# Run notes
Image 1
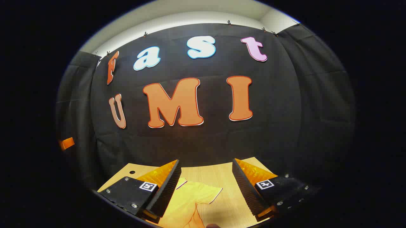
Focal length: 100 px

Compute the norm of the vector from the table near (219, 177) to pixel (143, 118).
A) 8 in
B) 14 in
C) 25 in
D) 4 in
C)

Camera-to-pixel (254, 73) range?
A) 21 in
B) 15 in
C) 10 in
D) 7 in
A)

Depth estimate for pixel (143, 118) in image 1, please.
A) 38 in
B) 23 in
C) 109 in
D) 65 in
B)

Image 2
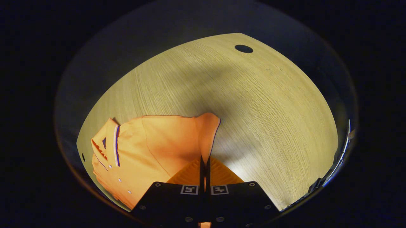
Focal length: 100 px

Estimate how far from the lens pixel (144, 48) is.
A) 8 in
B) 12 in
A)

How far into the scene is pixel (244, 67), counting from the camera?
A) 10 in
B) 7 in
B)

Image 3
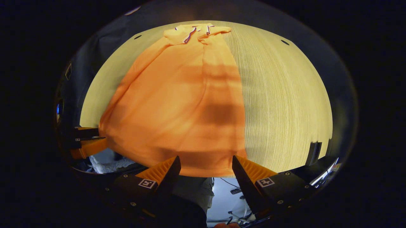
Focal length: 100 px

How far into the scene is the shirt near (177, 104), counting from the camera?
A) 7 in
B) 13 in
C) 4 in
A)

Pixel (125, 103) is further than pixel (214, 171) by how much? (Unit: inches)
1 in

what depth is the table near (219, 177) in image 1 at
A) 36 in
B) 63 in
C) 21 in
C)

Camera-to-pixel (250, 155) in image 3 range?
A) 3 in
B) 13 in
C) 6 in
C)

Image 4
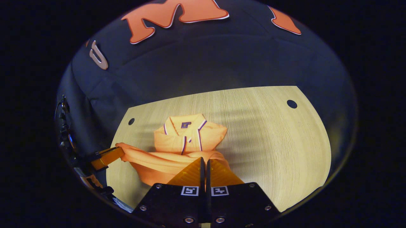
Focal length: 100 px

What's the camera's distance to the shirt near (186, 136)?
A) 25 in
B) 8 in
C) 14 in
C)

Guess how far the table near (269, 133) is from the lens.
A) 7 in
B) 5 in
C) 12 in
C)

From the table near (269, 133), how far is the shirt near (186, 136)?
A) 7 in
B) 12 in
B)

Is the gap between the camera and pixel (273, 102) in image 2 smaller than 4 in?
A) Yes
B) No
B)

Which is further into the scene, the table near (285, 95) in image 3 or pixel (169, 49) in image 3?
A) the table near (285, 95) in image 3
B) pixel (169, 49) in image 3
B)

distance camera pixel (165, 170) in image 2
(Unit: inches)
6 in

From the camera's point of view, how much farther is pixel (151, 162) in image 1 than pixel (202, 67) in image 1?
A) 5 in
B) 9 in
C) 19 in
A)

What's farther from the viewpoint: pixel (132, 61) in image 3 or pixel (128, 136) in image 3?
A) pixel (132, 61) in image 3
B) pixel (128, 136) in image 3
A)

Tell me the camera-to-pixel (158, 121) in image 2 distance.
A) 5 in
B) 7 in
B)

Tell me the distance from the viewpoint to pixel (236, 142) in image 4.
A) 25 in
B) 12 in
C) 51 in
B)

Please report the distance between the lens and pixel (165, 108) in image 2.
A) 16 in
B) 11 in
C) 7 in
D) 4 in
C)

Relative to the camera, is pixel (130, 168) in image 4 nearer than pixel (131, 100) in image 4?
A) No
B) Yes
B)

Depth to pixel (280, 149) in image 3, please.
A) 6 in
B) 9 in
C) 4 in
A)

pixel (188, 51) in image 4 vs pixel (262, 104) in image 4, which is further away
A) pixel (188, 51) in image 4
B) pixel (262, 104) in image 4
B)

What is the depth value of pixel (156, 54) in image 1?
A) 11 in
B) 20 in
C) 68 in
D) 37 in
B)

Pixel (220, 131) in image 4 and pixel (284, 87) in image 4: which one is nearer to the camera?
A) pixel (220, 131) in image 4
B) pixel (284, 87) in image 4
A)

